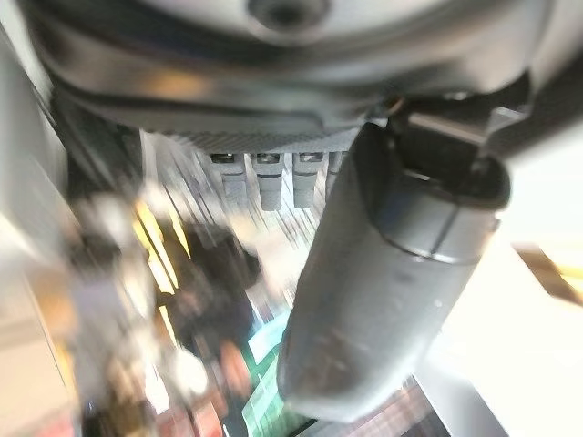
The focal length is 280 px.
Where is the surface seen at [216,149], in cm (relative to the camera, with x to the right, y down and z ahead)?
(-2.5, -2.3, 8.1)

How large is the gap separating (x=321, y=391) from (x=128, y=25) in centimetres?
8.7

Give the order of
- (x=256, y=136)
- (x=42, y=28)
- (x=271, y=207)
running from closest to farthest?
(x=42, y=28) → (x=256, y=136) → (x=271, y=207)

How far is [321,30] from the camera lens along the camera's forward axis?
4.0 centimetres

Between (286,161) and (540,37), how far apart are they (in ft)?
0.506

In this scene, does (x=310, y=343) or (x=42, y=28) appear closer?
(x=42, y=28)

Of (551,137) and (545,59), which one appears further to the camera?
(551,137)

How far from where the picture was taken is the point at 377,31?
0.040 m

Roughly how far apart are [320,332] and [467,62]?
2.41 inches

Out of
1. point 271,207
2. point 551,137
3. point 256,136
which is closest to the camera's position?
point 256,136

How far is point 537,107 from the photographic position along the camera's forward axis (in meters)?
0.102

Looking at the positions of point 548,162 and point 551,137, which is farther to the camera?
point 548,162

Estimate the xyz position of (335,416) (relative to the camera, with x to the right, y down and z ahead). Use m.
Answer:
(0.010, 0.056, 0.084)

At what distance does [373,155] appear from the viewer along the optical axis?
0.052 metres

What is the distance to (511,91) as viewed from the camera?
2.02 inches

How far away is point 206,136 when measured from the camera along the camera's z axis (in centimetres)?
6.8

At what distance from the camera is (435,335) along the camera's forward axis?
0.225 ft

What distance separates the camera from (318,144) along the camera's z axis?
0.276 feet

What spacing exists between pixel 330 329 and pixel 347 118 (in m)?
0.047

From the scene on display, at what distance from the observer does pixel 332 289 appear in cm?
6.2

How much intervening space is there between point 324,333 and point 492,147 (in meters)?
0.126

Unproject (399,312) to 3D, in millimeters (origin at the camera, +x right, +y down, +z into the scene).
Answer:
(20, 17, 57)

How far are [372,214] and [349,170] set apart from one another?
0.036ft
